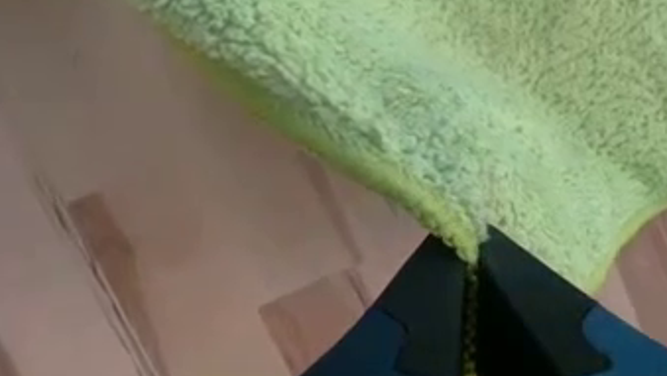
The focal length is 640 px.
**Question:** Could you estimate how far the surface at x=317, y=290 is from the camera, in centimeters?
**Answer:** 24.2

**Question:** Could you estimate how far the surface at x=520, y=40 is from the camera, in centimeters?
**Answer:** 21.9

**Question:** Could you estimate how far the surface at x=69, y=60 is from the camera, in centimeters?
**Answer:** 22.5

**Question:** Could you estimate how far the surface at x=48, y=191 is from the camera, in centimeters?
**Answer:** 23.4

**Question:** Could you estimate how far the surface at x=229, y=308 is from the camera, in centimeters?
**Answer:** 24.3

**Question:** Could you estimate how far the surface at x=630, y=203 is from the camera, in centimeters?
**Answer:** 23.2

